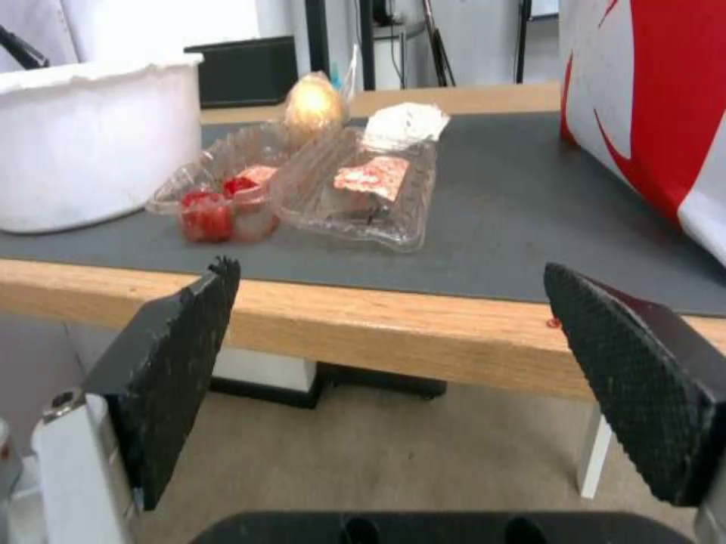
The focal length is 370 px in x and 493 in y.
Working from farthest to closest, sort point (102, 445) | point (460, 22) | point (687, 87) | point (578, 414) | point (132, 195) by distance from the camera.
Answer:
point (460, 22) → point (578, 414) → point (132, 195) → point (687, 87) → point (102, 445)

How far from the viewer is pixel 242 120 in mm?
669

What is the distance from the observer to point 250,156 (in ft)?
1.274

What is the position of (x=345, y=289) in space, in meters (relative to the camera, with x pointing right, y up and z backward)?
(-0.011, -0.010, -0.228)

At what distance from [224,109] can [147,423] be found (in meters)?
0.796

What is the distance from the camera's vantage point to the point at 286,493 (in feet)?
3.353

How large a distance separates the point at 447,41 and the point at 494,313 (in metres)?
2.840

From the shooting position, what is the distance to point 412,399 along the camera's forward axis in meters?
1.236

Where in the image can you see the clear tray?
(332,189)

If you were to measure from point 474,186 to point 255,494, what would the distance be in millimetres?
960

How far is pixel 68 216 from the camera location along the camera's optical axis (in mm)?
318

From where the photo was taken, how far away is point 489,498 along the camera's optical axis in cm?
96.8

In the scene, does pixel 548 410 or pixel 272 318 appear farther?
pixel 548 410

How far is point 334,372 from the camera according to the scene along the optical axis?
52.24 inches

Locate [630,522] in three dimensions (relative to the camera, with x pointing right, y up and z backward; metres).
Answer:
(0.037, -0.027, -0.051)

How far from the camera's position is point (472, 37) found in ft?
8.646

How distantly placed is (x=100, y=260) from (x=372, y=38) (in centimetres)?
135.4

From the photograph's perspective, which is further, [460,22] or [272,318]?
[460,22]
